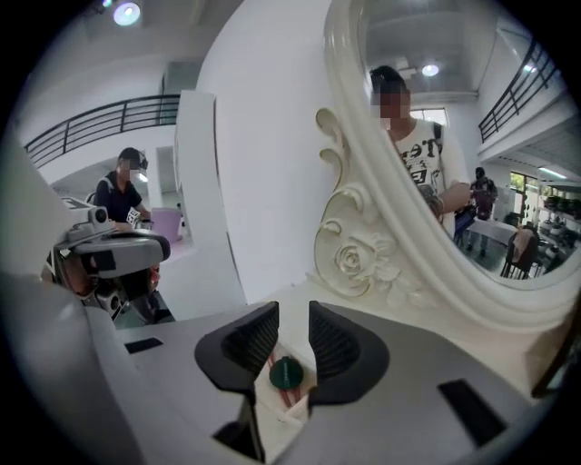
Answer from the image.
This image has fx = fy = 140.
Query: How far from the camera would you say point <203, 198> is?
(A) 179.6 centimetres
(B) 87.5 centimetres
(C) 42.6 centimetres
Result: B
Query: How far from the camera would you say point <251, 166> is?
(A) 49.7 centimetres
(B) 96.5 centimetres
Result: A
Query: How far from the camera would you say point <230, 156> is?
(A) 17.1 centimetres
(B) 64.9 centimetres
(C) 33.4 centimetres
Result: B
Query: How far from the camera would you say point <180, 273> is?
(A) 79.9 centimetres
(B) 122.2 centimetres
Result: A
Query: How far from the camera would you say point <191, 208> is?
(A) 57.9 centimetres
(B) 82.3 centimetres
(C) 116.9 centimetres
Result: B
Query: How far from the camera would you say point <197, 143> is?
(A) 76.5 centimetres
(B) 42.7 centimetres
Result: A
